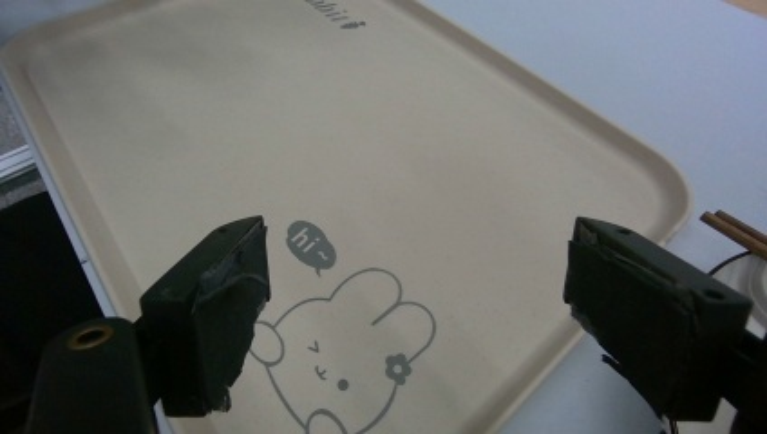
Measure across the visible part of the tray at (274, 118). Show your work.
Actual size: about 31.9 cm
Opposite edges: (67, 217), (681, 217)
Apparent size = 681 - 67 = 614 px
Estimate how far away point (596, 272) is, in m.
0.085
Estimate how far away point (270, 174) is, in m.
0.224
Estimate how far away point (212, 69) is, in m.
0.274
